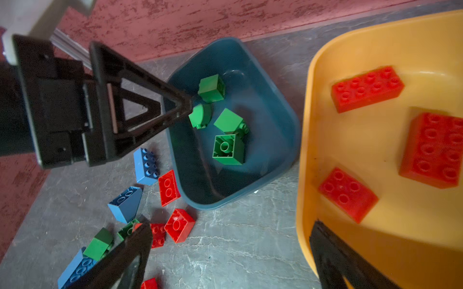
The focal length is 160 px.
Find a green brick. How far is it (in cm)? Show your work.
Location: (211, 91)
Opposite edges: (198, 93), (224, 85)
Apparent size = √((224 - 198)² + (93 - 85)²) = 27 px
Actual size ≈ 5.3 cm
Distance = focal length × actual size / apparent size = 160 × 5.3 / 27 = 31.4 cm
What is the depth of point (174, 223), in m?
0.24
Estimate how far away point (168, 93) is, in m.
0.14
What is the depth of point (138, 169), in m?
0.30
